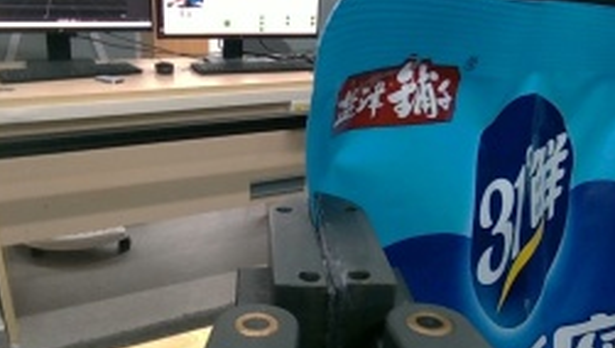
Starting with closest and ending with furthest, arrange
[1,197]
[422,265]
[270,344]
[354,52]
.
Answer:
[270,344], [354,52], [422,265], [1,197]

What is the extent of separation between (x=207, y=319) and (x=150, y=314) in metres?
0.185

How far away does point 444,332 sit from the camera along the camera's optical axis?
73mm

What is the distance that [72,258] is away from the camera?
77.30 inches

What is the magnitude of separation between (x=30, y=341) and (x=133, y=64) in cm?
96.3

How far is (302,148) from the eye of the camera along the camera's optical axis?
180.8 cm

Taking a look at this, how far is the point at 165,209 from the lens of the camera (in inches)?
63.87

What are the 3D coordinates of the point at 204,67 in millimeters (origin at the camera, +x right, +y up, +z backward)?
(-344, 350, -1760)

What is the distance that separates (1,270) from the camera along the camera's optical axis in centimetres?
139.3

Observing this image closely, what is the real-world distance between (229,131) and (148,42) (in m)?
1.115

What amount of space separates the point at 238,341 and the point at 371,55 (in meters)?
0.079

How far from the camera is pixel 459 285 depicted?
16.8 centimetres

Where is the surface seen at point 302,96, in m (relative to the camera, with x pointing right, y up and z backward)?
(-0.020, 0.237, -1.677)

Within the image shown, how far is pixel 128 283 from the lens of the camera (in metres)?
1.839

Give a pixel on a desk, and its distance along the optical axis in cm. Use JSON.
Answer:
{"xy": [106, 99], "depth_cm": 139.8}

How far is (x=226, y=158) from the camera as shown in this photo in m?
1.676

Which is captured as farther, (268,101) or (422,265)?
(268,101)

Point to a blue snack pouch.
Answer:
(523, 185)

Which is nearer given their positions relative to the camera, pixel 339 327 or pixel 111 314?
pixel 339 327
